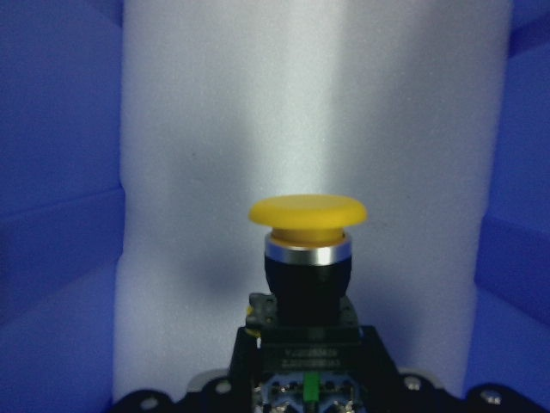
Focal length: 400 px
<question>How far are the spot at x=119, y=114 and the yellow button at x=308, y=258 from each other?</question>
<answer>11.6cm</answer>
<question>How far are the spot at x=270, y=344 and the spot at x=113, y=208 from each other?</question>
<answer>10.0cm</answer>
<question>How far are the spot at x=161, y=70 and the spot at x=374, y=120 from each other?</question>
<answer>10.1cm</answer>
